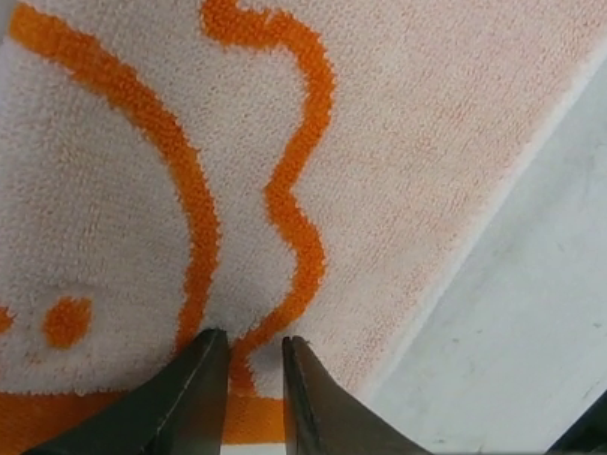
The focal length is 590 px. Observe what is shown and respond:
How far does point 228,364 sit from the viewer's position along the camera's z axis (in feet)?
0.482

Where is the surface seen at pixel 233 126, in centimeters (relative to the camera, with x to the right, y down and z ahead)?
(-1.5, -2.1, 12.2)

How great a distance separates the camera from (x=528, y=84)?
0.501 ft

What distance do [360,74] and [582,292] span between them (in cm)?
12.6

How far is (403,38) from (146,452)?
10.0cm

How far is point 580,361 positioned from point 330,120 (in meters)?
0.157

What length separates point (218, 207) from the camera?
128 mm

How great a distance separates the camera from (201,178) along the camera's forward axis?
124 millimetres

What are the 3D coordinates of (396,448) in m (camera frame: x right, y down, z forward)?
(0.012, 0.029, 0.077)

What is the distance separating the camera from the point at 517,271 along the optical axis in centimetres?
18.8

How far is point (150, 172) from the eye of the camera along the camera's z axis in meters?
0.118

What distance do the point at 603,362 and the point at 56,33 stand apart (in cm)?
22.6

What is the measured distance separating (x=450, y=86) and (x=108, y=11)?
0.079 meters

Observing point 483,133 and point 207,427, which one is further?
point 483,133

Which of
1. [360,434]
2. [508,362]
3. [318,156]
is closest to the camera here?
[360,434]

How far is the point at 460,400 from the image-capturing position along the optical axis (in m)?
0.207

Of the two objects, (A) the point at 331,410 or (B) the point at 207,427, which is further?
(B) the point at 207,427

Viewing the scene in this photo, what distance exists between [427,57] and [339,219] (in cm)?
4.1

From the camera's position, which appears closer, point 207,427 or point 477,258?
point 207,427

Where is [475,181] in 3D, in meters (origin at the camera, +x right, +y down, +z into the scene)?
(0.045, -0.012, 0.160)

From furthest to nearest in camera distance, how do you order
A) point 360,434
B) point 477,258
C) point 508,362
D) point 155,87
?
point 508,362 → point 477,258 → point 155,87 → point 360,434

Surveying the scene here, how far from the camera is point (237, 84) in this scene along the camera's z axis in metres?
0.119

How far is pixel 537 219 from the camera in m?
0.181
